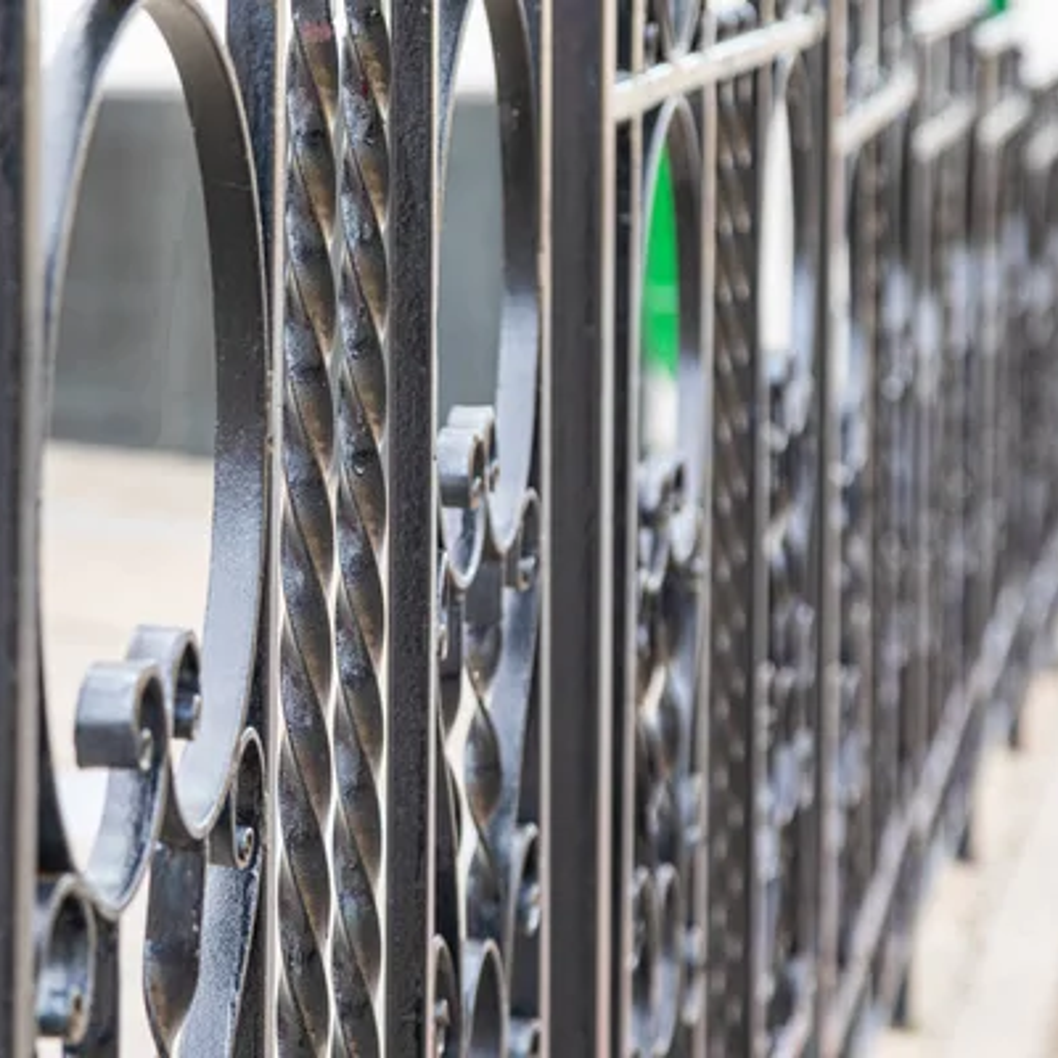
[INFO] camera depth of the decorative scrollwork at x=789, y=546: 315 cm.
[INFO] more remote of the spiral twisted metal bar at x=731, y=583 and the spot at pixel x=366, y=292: The spiral twisted metal bar at x=731, y=583.
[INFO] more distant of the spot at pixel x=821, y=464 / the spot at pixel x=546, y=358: The spot at pixel x=821, y=464.
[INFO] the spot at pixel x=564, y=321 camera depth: 245 cm.
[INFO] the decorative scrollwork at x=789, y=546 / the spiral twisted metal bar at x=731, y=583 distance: 24 cm.
